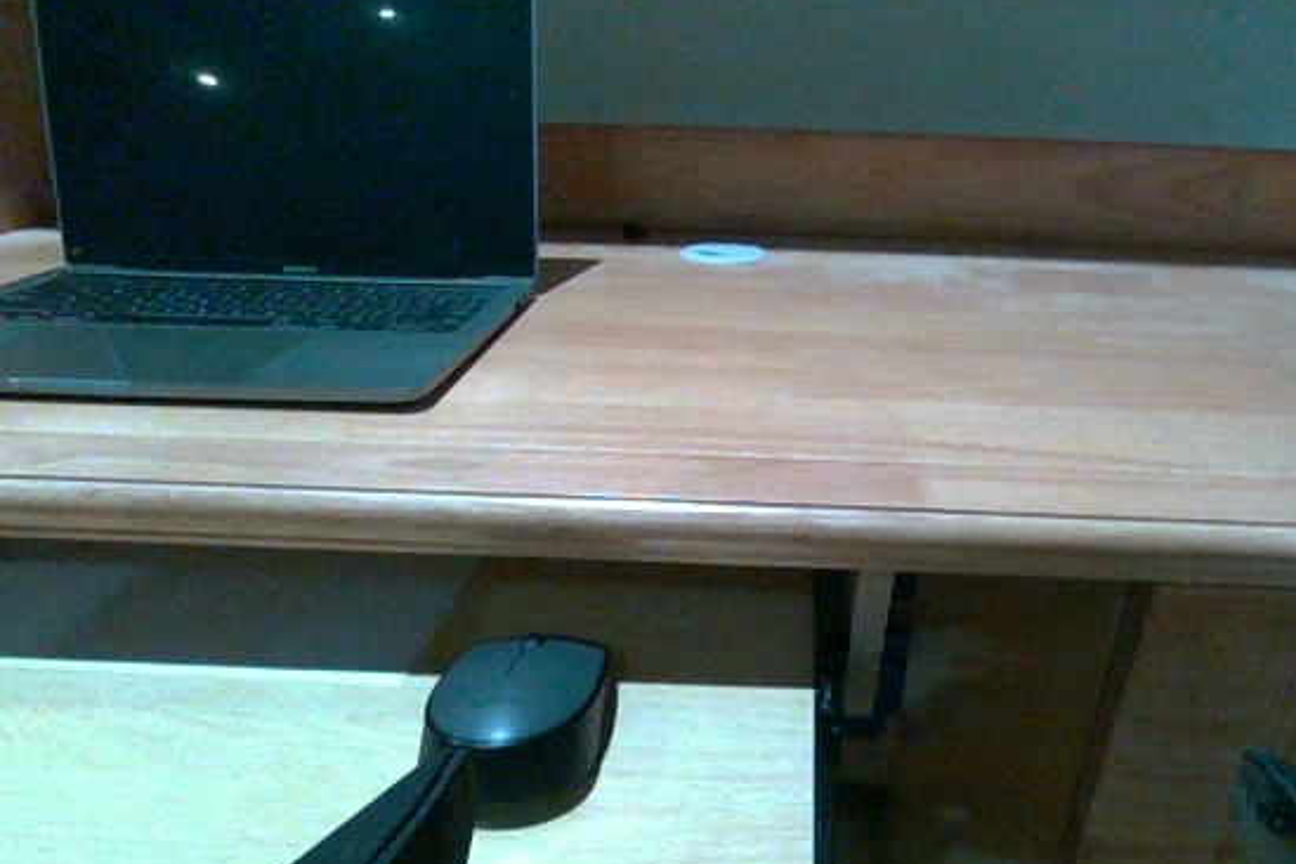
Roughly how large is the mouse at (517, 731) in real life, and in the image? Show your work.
Actual size: about 5.7 cm
Edges: (426, 731), (610, 731)
Apparent size = 610 - 426 = 184 px
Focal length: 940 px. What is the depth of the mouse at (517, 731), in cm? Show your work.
Depth = focal length * actual size / apparent size = 940 * 5.7 / 184 = 29.1 cm
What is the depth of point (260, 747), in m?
0.303
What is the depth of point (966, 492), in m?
0.336
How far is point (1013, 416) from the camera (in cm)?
40.1
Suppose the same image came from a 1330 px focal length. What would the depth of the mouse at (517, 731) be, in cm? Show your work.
Depth = focal length * actual size / apparent size = 1330 * 5.7 / 184 = 41.2 cm
